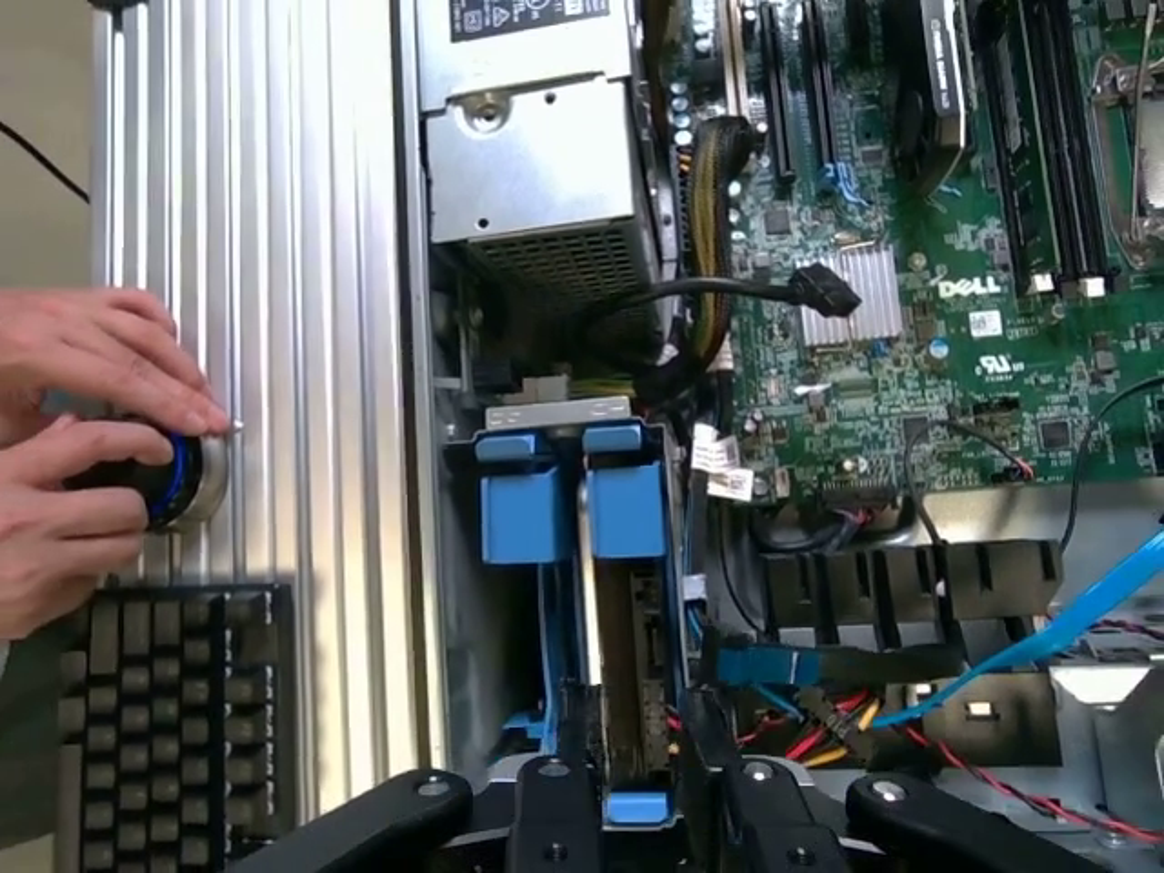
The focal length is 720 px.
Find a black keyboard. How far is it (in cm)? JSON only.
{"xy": [179, 673], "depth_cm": 36.3}
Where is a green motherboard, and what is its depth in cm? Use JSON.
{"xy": [1008, 362], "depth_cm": 32.4}
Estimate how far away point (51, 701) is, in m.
0.389
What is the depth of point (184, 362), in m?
0.387
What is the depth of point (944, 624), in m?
0.249
